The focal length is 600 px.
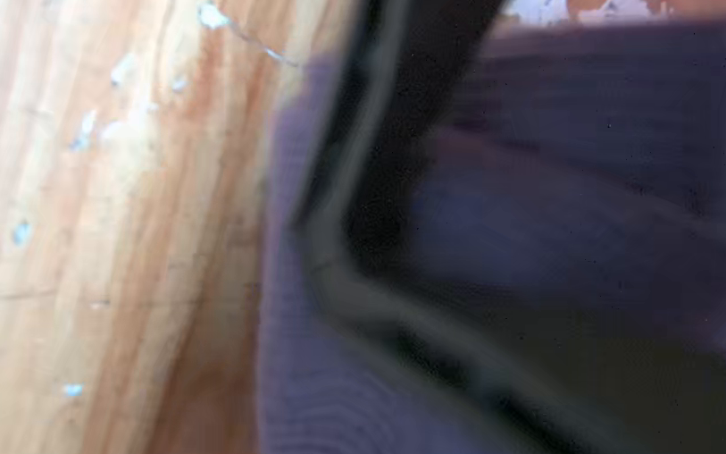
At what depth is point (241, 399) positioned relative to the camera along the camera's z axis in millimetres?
119

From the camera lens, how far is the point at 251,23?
0.100m

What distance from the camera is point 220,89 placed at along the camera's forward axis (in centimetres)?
10.1

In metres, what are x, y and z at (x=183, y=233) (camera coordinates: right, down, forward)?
(-0.030, 0.000, 0.105)

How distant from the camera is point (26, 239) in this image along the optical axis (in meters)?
0.095

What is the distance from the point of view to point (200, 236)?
0.350ft

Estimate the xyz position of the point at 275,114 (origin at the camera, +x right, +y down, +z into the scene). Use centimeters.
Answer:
(-1.5, -1.9, 10.6)

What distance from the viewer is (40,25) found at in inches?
3.46

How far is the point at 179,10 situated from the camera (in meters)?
0.095

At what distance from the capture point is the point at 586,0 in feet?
0.429

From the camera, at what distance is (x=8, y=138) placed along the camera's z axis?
90 millimetres

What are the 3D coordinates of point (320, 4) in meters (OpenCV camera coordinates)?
(-0.007, -0.038, 0.104)

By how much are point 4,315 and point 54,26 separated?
1.63 inches
